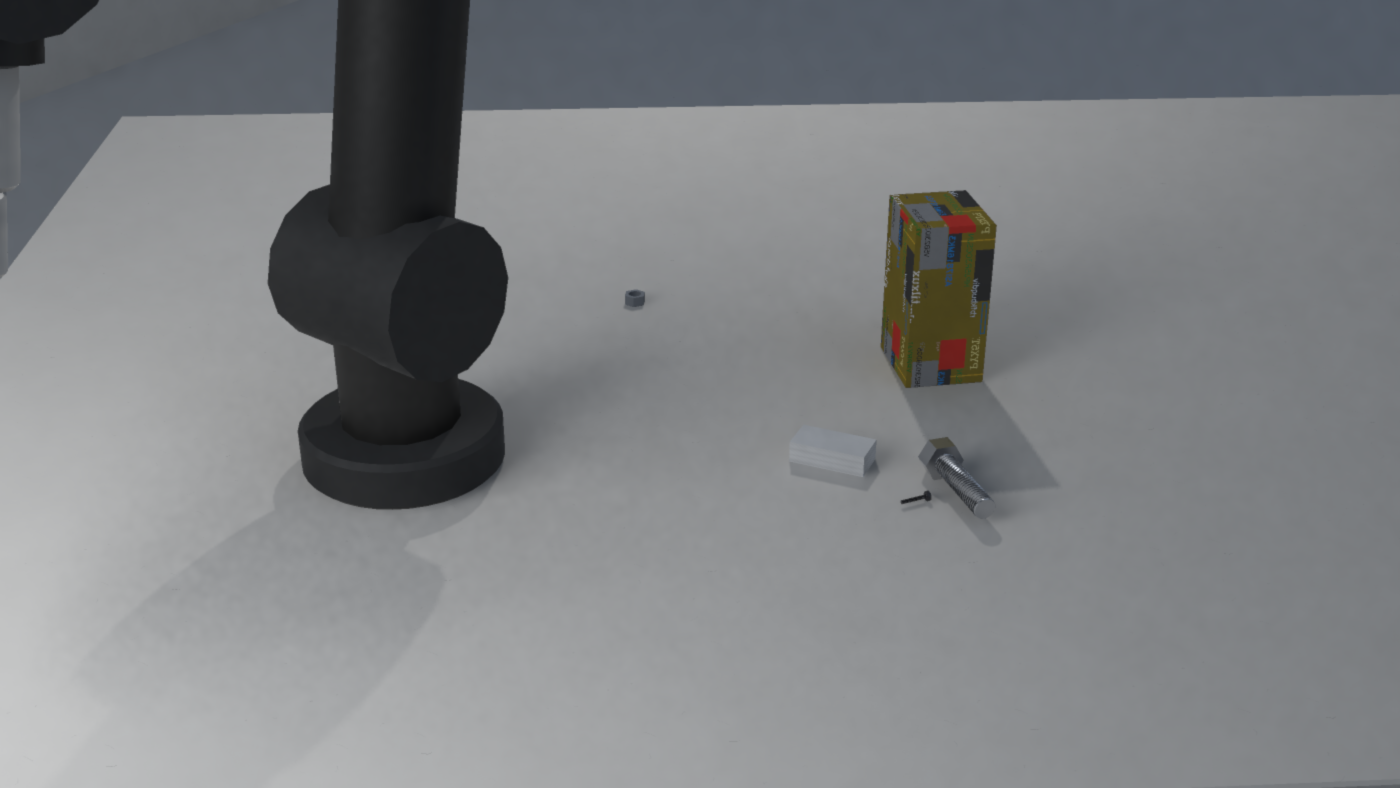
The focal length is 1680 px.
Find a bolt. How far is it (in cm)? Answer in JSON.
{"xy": [955, 475], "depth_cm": 113.6}
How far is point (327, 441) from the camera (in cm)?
114.1
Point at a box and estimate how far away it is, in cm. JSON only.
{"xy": [937, 288], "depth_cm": 125.3}
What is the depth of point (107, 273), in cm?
147.8
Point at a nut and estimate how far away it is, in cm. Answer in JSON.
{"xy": [634, 298], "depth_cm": 141.5}
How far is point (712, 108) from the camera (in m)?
1.891
